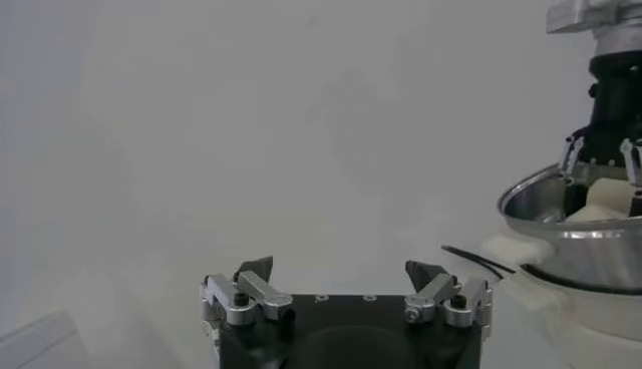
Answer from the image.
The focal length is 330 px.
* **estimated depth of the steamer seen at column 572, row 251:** 34.1 centimetres.
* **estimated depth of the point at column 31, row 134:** 63.4 centimetres.
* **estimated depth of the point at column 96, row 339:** 65.2 centimetres.
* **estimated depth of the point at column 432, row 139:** 64.1 centimetres.
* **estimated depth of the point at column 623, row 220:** 30.3 centimetres.
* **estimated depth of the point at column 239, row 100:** 63.3 centimetres.
